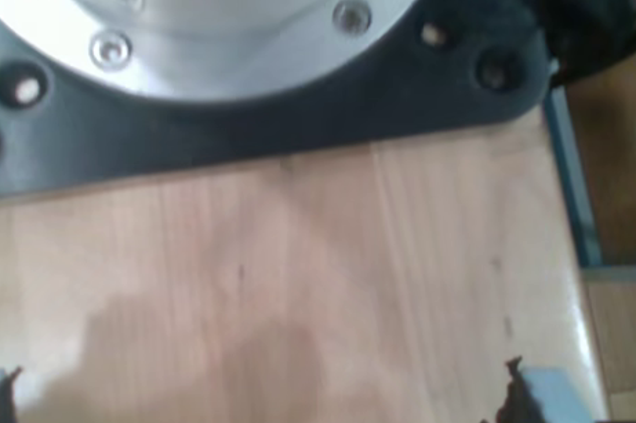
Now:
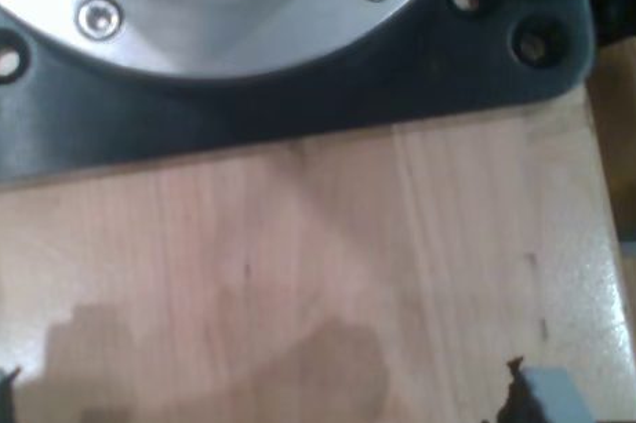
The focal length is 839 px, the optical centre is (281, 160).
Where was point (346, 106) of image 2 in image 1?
[328, 126]
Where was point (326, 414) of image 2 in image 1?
[312, 404]
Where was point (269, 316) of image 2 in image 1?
[261, 315]
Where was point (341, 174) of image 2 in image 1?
[325, 188]
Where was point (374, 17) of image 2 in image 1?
[351, 49]
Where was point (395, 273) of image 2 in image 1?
[374, 277]
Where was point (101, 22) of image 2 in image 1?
[112, 54]
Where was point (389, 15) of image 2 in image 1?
[365, 48]
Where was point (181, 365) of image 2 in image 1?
[181, 360]
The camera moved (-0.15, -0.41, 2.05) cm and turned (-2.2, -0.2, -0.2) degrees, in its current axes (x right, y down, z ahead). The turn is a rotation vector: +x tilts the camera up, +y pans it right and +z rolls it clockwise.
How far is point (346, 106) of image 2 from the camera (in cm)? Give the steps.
Match in image 1: (328, 126)
Lens distortion: small
Without the rotation = (328, 126) rotated by (2.2, 0.2, 0.2) degrees = (331, 94)
Parallax in x = 331 - 346 = -15 px
Pixels from centre = 331 - 281 = 50 px
Depth = (focal length * move right - pixels from centre * move ahead) / parallax = (839 * (-0.15) - 50 * 2.05) / (-15) = (-125.85 - 102.5) / (-15) = -228.35 / (-15) = 15.2 cm
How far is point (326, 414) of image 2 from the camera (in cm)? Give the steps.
Match in image 1: (312, 404)
Lens distortion: small
Without the rotation = (312, 404) rotated by (2.2, 0.2, 0.2) degrees = (314, 370)
Parallax in y = 370 - 414 = -44 px
Pixels from centre = 370 - 160 = 210 px
Depth = (focal length * move down - pixels from centre * move ahead) / parallax = (839 * (-0.41) - 210 * 2.05) / (-44) = (-343.99 - 430.5) / (-44) = -774.49 / (-44) = 17.6 cm
